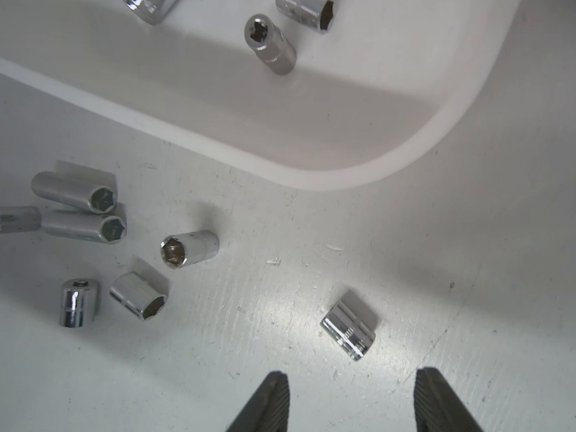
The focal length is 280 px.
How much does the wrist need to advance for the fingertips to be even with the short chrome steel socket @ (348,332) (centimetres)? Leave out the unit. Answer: 5
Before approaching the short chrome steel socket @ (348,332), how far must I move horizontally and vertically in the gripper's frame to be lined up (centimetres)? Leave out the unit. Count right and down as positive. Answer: (1, 3)
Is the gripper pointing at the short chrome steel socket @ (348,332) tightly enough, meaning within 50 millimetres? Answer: yes
